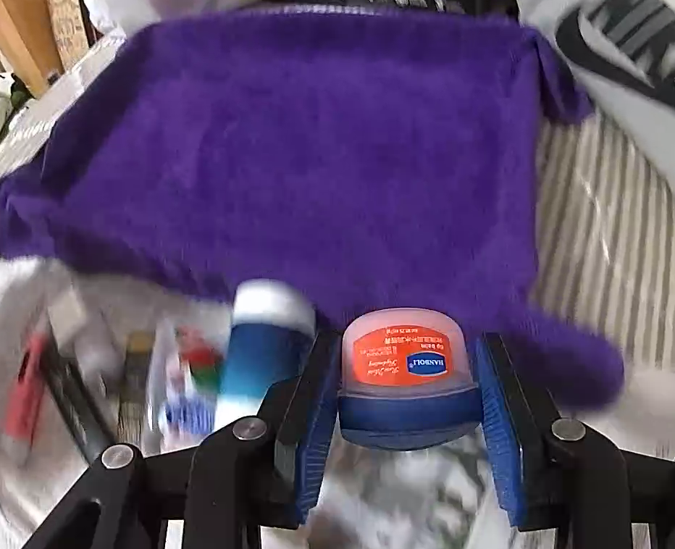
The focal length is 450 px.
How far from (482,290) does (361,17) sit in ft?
0.71

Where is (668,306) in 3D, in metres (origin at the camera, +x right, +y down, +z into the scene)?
(0.156, 0.019, 0.169)

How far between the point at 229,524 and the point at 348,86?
0.889 feet

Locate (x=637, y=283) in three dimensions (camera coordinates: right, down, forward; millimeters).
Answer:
(142, 7, 178)

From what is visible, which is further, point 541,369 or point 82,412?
point 82,412

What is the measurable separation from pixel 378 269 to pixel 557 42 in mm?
182

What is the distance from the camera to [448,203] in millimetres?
214

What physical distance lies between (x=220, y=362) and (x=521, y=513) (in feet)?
0.45

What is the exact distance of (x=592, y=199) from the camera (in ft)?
0.68

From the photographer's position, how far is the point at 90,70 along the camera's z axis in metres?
0.39

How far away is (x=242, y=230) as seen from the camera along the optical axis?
0.23 meters

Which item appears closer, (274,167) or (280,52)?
(274,167)

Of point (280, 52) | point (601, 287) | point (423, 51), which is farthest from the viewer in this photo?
point (280, 52)

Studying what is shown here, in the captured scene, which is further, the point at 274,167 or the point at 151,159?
the point at 151,159

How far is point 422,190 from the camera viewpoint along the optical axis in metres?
0.22

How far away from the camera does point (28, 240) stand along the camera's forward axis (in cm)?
25.6

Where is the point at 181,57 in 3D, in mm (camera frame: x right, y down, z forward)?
(-137, -175, 325)

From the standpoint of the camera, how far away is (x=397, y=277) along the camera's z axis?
200 mm

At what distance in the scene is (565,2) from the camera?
204 millimetres

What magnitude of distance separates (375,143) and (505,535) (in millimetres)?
207

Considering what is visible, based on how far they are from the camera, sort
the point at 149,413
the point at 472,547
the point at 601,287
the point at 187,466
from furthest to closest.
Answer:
the point at 601,287 → the point at 149,413 → the point at 472,547 → the point at 187,466

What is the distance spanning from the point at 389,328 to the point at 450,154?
0.498ft

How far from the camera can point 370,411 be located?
0.10 m
